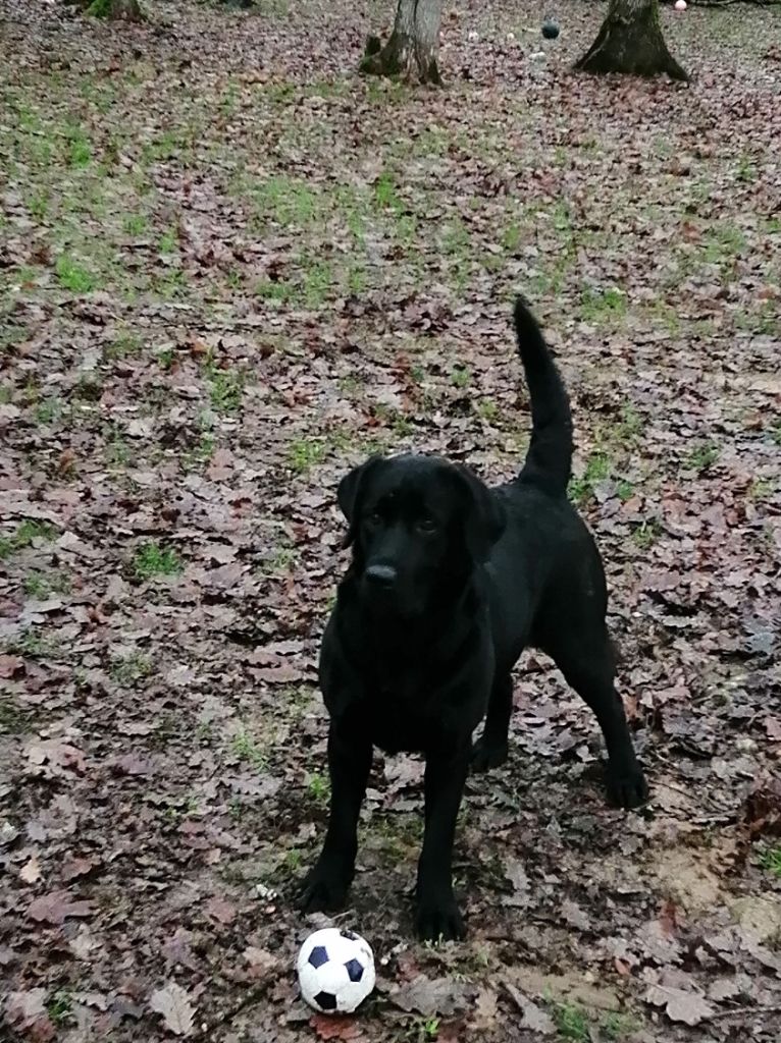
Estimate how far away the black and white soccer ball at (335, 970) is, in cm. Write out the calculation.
Edge pixels: (333, 927), (333, 1014)
Actual span ≈ 23.9 cm
Span in the image = 1014 - 927 = 87 px
Focal length ≈ 1190 px
Distance = focal length * actual span / span in the image = 1190 * 23.9 / 87 = 326.9 cm
